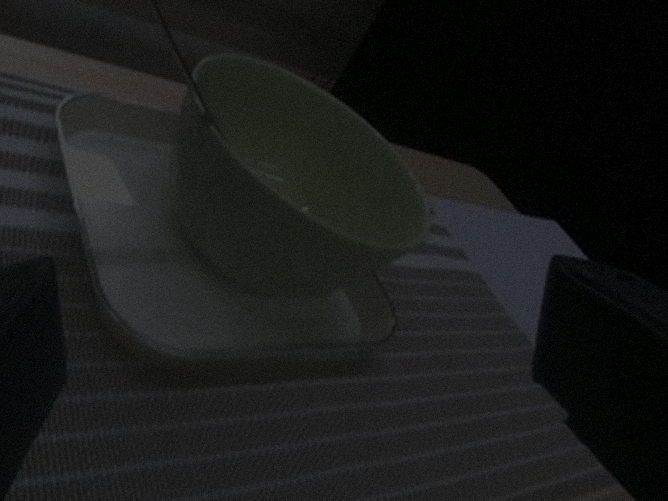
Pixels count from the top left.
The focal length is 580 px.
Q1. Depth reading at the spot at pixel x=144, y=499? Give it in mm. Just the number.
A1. 169

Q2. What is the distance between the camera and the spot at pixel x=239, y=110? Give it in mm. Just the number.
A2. 277

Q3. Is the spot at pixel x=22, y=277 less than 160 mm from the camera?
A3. Yes

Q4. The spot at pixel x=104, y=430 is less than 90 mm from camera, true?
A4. No

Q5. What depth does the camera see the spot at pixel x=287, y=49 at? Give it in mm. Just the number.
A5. 1757

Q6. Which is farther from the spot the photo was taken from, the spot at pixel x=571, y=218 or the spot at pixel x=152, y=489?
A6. spot at pixel x=571, y=218

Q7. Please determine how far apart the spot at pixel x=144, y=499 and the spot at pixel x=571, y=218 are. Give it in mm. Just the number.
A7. 1291

